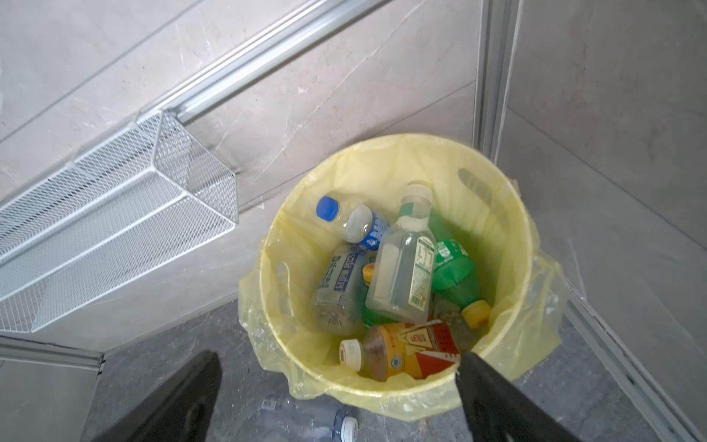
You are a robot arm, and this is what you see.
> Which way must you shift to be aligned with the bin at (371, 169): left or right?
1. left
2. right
2.
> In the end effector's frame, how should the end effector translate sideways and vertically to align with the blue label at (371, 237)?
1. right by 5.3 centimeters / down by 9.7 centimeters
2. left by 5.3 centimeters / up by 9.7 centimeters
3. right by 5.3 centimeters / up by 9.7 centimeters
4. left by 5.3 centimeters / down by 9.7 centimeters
1.
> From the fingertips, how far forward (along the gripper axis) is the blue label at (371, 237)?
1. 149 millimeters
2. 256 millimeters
2.
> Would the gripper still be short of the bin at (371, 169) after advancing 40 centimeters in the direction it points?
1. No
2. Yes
1.
